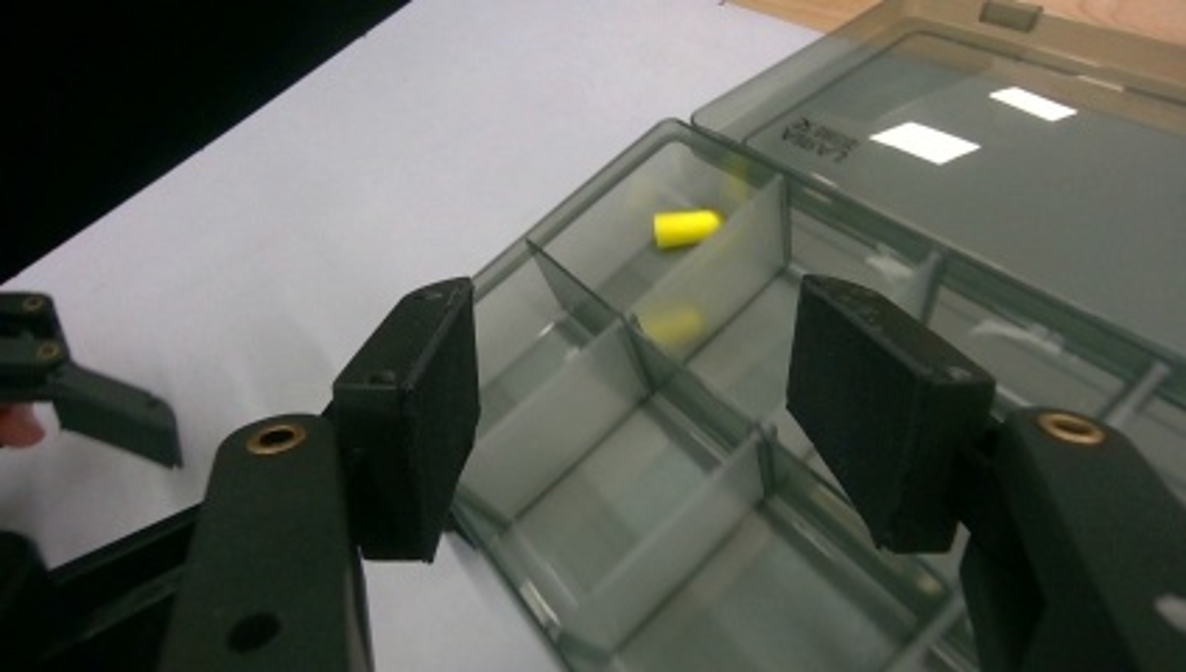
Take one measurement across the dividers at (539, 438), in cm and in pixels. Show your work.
Physical size ~ 5.8 cm
Edges: (475, 492), (634, 359)
Size in the image = sqrt((634 - 475)**2 + (492 - 359)**2) = 207 px
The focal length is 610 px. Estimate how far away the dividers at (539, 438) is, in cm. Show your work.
Distance = focal length * physical size / size in the image = 610 * 5.8 / 207 = 17.1 cm
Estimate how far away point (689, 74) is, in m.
0.28
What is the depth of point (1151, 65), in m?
0.23
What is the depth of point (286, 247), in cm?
29.8
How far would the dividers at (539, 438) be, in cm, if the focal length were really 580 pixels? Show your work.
Distance = focal length * physical size / size in the image = 580 * 5.8 / 207 = 16.3 cm
